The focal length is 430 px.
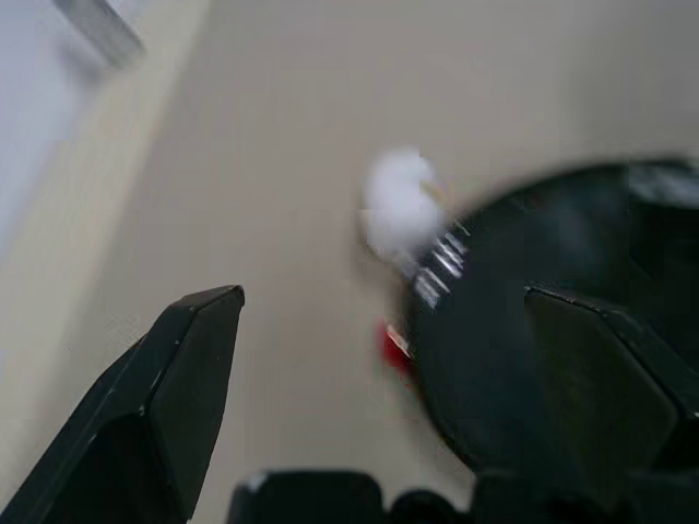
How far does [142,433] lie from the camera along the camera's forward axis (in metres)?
0.06

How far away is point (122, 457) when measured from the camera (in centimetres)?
6.0

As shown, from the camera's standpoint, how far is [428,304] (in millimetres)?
186

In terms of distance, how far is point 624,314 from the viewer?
7.1 cm

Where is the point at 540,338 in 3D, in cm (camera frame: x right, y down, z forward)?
(4.6, 1.8, 10.4)

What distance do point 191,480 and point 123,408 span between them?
2.1cm

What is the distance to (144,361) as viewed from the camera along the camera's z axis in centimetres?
6.7

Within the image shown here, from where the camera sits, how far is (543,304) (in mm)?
89

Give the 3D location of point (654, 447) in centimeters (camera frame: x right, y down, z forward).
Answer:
(4.9, 3.0, 6.9)

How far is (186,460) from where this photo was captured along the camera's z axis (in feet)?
0.23

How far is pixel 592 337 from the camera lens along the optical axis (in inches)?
3.11

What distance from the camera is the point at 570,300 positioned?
81 mm

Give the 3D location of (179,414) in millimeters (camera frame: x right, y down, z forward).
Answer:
(-27, 24, 67)
